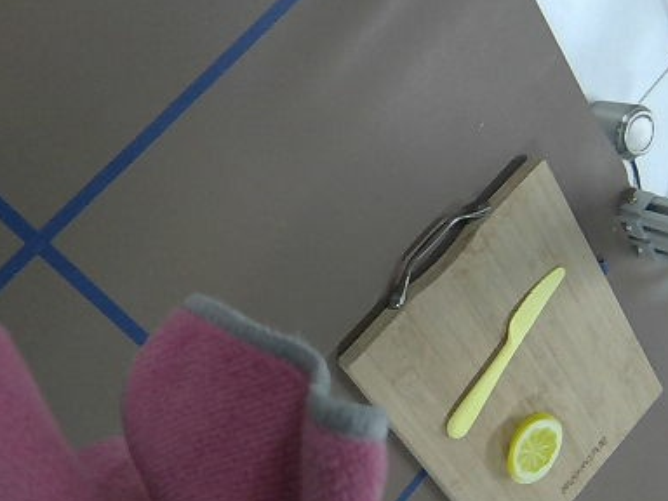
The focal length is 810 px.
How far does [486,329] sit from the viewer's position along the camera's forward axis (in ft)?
2.275

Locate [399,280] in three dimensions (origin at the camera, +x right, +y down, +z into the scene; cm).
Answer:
(5.1, 2.4, 64.7)

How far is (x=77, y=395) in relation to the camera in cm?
52.6

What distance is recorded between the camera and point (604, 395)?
808mm

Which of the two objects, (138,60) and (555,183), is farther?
(555,183)

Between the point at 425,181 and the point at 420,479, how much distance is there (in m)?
0.267

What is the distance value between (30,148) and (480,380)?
419 mm

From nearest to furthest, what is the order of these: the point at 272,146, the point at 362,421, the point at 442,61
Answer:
the point at 362,421, the point at 272,146, the point at 442,61

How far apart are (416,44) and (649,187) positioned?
469 millimetres

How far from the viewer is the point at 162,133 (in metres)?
0.508

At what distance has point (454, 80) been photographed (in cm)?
62.4

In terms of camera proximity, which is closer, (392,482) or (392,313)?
(392,313)

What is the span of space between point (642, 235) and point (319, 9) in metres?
0.393

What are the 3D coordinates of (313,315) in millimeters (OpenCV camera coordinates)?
(-15, 49, 613)

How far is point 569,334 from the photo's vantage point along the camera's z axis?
0.755 metres

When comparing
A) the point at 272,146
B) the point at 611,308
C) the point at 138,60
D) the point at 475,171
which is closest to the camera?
the point at 138,60

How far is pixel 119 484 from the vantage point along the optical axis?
20.1 cm

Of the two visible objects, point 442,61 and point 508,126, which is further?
point 508,126

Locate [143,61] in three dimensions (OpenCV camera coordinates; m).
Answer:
(-0.118, -0.117, 0.489)

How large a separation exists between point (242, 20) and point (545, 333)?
0.396 m

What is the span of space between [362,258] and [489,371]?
0.548ft

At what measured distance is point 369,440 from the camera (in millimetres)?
162

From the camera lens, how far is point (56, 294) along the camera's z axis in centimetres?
50.0
